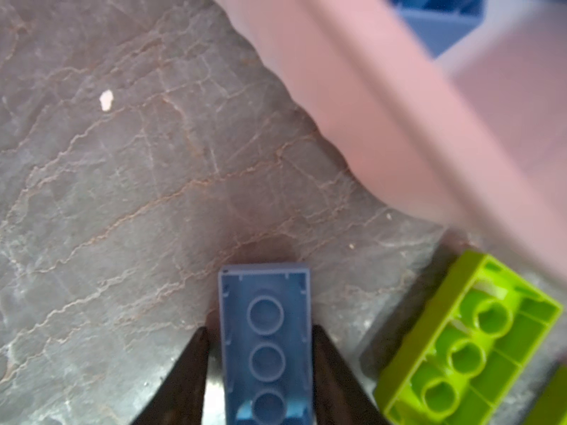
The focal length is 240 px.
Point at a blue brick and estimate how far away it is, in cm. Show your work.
Location: (264, 293)
Endpoints: (221, 346), (311, 343)
Span in pixels = √((311 - 221)² + (346 - 343)²) = 90 px
True span ≈ 3.1 cm
Depth = focal length × true span / span in pixels = 240 × 3.1 / 90 = 8.3 cm
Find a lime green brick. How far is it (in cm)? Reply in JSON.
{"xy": [474, 338], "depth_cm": 8.9}
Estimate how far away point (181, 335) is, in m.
0.097
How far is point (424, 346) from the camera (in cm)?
8.4
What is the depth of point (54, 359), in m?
0.099
